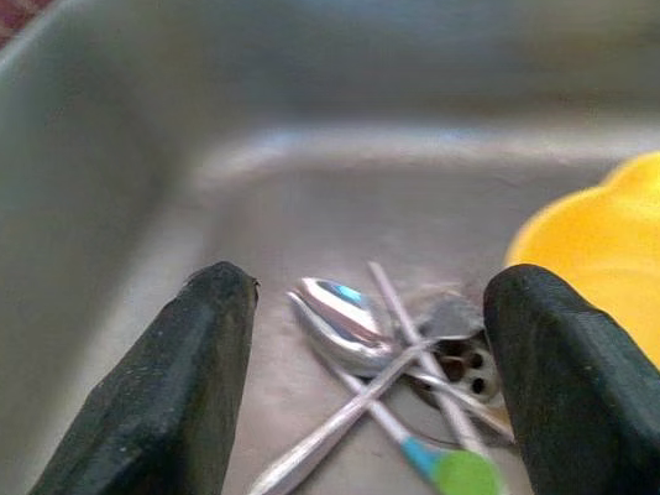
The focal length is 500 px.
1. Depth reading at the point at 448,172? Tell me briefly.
Estimated at 11.9 inches.
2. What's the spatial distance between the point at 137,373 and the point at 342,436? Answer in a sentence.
I get 7.2 inches.
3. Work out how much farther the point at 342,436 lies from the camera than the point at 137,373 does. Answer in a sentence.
The point at 342,436 sits 6.5 inches further back.
